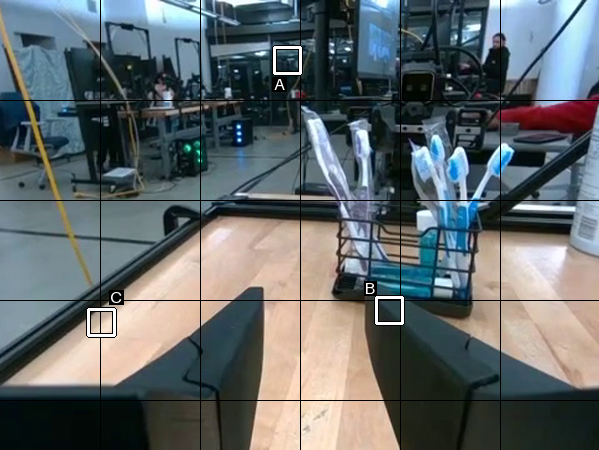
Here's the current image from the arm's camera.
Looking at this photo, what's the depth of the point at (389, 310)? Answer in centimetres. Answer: 8.9 cm.
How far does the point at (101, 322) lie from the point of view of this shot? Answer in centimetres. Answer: 44.4 cm.
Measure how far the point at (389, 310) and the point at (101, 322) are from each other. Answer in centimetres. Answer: 44.1 cm.
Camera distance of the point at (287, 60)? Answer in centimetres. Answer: 567.0 cm.
